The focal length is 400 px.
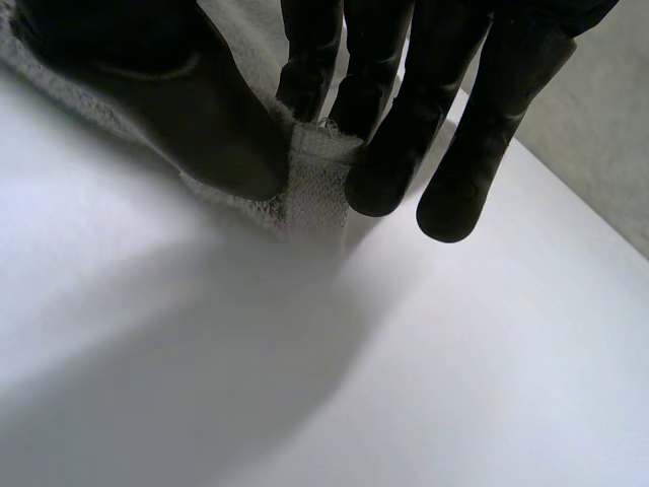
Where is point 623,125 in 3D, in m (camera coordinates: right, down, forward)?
(0.392, -0.149, 0.513)

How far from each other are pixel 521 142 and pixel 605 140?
10.3 cm

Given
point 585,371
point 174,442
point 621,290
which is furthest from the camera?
point 621,290

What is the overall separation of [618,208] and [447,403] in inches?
19.24

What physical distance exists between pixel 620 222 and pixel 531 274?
1.005 feet

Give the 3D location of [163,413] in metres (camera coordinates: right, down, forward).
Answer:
(-0.060, 0.066, 0.150)

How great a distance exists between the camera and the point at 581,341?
0.323 metres

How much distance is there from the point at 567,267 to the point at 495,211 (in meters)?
0.092

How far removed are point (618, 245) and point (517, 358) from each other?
0.369 m

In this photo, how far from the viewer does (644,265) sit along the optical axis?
20.52 inches

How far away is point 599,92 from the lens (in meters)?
0.517

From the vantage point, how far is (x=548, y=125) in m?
0.564

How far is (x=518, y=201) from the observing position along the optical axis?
1.491ft

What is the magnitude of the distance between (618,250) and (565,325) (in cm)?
26.7

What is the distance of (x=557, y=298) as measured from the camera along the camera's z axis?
345 millimetres

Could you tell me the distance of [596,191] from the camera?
1.811 feet

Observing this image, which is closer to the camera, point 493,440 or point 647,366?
point 493,440

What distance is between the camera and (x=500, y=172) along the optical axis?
0.484 metres

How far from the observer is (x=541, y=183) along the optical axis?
1.726 feet

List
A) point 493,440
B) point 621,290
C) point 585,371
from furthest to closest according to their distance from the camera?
point 621,290, point 585,371, point 493,440

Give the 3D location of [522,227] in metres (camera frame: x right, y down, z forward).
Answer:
(0.208, -0.013, 0.410)

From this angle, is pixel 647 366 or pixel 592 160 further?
pixel 592 160

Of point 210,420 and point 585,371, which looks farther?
point 585,371
